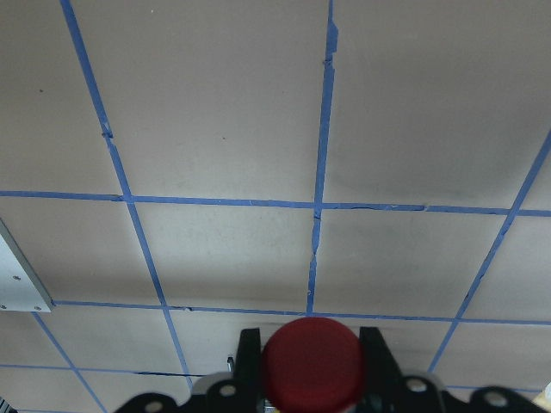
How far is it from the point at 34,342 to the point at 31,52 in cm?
60.5

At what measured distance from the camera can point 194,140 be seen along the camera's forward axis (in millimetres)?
445

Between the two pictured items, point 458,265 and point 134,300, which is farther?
point 134,300

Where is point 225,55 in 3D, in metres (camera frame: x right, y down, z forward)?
(-0.050, -0.145, 0.379)

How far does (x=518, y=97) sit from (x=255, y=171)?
11.11 inches

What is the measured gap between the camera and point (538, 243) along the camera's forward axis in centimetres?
52.2

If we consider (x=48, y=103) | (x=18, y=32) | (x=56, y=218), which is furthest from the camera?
(x=56, y=218)

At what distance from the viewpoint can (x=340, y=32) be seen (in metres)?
0.360

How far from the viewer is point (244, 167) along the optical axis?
18.30 inches

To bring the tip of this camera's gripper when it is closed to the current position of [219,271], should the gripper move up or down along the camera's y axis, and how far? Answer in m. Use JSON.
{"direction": "down", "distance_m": 0.037}

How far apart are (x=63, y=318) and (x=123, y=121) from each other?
0.450m

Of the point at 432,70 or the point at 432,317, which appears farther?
the point at 432,317

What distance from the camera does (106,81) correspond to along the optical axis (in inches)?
15.87

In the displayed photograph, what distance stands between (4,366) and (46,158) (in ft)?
2.051

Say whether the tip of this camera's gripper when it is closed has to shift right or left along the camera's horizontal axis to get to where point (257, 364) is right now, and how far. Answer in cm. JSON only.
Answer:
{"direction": "left", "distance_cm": 1.9}

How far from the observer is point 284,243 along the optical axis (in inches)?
21.60

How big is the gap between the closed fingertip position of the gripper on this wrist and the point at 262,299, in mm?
487

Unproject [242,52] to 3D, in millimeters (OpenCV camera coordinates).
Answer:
(-33, -147, 376)

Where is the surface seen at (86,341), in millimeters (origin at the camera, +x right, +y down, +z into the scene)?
(-362, 252, 755)

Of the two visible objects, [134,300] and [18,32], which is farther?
[134,300]

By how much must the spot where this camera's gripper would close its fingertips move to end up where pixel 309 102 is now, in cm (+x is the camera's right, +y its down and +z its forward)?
(2.0, -16.5, 24.7)

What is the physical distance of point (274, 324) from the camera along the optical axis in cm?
68.3

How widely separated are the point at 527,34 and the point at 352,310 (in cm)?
44.2

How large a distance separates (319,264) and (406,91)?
27.3 cm

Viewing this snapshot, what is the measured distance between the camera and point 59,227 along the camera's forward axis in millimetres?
549

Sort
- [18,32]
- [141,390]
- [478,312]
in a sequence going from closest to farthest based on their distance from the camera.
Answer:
[18,32] → [478,312] → [141,390]

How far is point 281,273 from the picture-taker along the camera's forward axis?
59.0 cm
